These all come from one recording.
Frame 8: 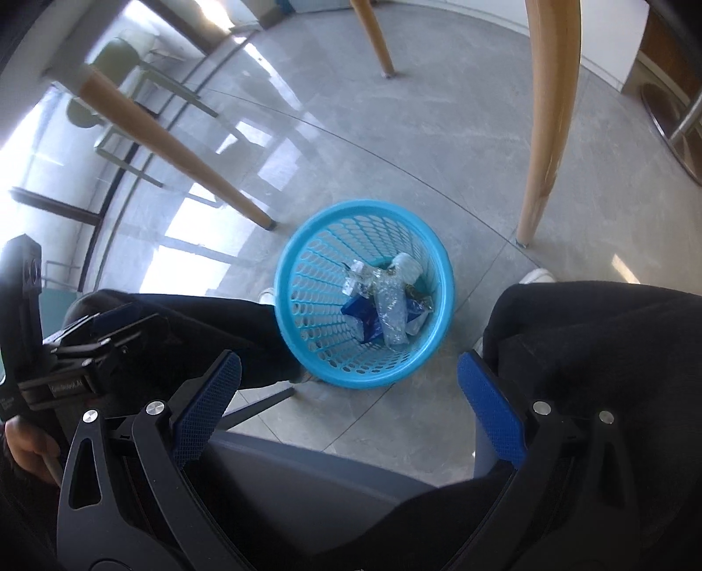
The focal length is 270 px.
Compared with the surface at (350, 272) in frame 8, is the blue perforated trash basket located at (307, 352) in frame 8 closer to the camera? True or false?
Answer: True.
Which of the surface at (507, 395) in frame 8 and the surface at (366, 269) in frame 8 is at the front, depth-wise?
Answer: The surface at (507, 395) in frame 8, it seems.
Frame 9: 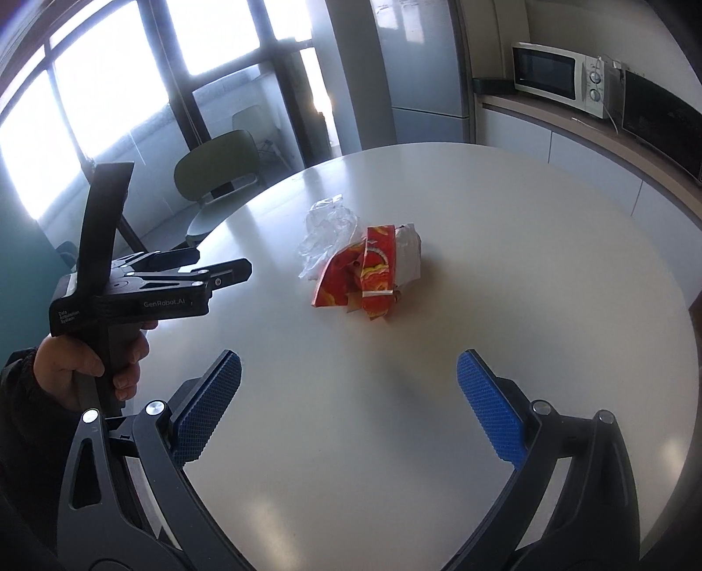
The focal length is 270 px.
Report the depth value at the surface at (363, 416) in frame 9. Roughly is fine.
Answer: 18 centimeters.
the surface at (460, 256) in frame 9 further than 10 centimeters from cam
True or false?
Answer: True.
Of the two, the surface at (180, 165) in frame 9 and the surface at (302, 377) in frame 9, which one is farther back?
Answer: The surface at (180, 165) in frame 9 is further.
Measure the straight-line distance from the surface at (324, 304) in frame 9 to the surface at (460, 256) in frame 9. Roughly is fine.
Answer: Straight line: 15 centimeters.
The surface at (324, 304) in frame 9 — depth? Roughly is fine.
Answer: Estimated at 24 centimeters.
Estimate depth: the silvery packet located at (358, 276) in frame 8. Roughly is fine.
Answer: Roughly 53 centimeters from the viewpoint.
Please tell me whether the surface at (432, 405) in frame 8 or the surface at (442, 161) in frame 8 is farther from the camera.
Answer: The surface at (442, 161) in frame 8 is further away.
